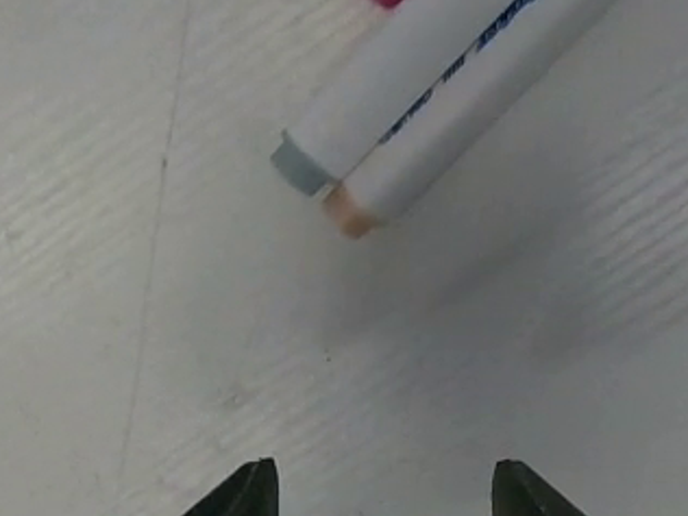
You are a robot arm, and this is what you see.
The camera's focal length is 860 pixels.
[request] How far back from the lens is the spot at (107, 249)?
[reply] 0.176 m
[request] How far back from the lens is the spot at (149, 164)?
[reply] 0.170 m
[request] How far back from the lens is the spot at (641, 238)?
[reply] 0.159 m
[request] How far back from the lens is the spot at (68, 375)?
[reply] 0.186 m
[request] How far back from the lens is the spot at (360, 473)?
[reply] 0.183 m
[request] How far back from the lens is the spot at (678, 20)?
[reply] 0.147 m
